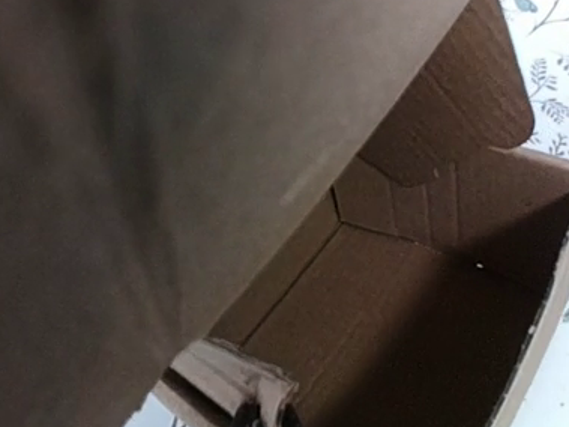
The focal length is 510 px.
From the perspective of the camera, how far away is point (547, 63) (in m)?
0.277

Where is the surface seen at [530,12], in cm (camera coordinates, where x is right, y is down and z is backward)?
(17.3, -13.5, -30.9)

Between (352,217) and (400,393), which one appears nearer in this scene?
(400,393)

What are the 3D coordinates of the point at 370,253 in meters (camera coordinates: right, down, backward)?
(0.033, 0.015, -0.195)

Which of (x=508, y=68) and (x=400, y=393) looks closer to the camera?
(x=508, y=68)

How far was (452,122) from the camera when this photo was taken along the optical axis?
13.4 centimetres

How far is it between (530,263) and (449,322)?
0.035 m

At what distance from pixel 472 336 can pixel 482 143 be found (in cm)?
7.1

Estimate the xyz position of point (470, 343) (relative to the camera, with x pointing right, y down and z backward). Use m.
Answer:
(0.065, 0.046, -0.168)

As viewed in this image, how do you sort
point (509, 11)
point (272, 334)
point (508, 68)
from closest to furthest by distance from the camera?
point (508, 68) → point (272, 334) → point (509, 11)

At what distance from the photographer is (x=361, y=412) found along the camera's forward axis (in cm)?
16.3

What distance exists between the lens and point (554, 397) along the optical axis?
170 millimetres

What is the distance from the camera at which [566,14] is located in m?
0.306

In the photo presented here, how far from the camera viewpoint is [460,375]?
6.40 inches

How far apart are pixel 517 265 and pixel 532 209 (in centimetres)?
3.1

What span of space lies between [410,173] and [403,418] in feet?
0.266

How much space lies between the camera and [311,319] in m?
0.185

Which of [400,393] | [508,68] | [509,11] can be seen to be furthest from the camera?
[509,11]

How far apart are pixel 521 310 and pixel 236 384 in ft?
0.411

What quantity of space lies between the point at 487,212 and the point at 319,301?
68 mm

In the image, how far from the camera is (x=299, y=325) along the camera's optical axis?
0.607 feet

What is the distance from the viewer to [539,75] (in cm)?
27.0
